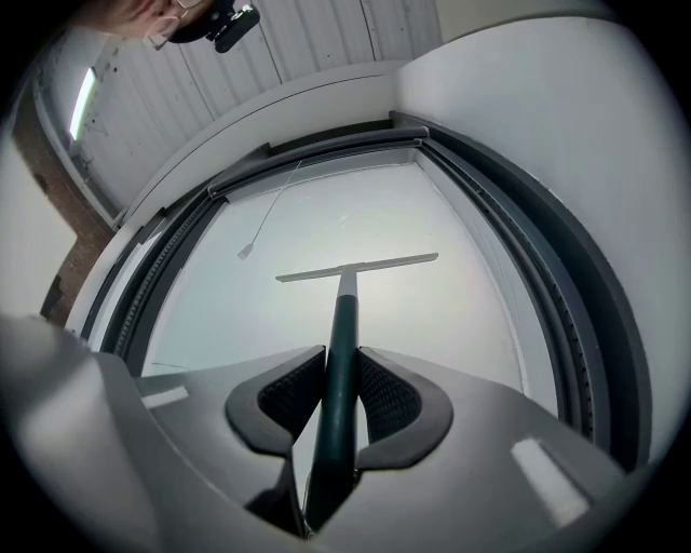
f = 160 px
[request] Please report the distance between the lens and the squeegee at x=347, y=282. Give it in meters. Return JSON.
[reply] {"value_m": 0.154}
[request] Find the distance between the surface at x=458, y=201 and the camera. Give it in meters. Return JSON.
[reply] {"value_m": 0.266}
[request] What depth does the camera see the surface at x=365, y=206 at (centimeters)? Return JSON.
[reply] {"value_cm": 35.1}
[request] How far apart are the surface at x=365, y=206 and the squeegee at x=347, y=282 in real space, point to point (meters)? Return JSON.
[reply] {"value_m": 0.254}
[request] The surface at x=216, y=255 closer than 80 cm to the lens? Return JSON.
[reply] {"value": true}
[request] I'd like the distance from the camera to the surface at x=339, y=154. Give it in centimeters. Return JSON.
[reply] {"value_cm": 42.5}
